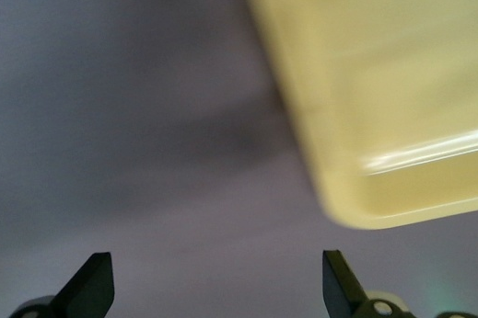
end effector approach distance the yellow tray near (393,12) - 2.1 cm
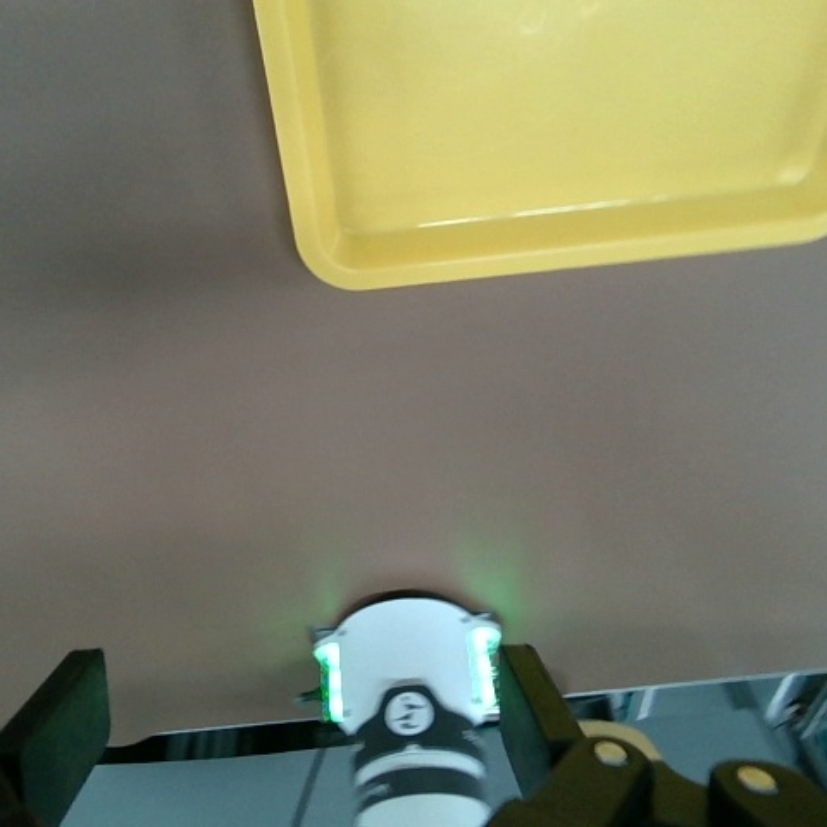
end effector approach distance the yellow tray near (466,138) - 23.3 cm
